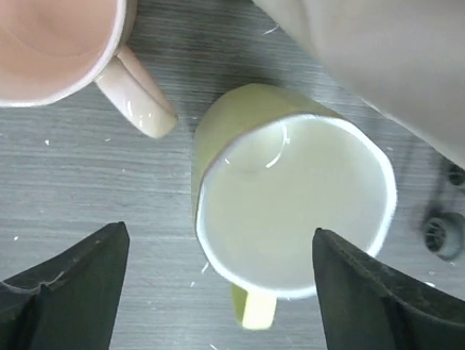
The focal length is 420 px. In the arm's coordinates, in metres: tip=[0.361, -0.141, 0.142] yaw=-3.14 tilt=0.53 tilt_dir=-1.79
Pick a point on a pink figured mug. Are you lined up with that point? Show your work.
Pink figured mug: at (16, 17)
Spot straight below the gripper: (214, 214)
Gap right in the image ≈ -0.098 m
Gap up in the image ≈ 0.074 m
Image right, in the arm's axes = (cos(yaw), sin(yaw)) = (cos(-3.14), sin(-3.14)) = (-1.000, -0.002)
Image up, in the arm's axes = (-sin(yaw), cos(yaw)) = (0.002, -1.000)
Move = gap right × image right + gap up × image up = -0.098 × (-1.000, -0.002) + 0.074 × (0.002, -1.000) = (0.098, -0.074) m
Goal = tip + move = (0.361, -0.141) + (0.098, -0.074) = (0.459, -0.215) m
Length of the move = √(0.098² + (-0.074)²) = 0.123 m
Lined up (within 0.02 m)? 0.123 ≥ 0.02, so no
